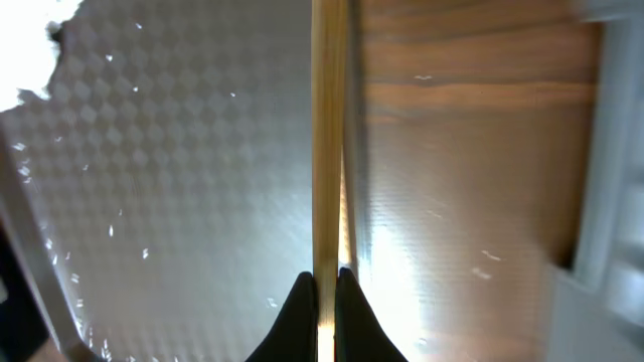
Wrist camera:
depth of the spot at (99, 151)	10 in
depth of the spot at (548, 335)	9 in
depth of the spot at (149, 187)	10 in
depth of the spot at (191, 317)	11 in
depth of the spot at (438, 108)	8 in
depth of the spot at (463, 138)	8 in
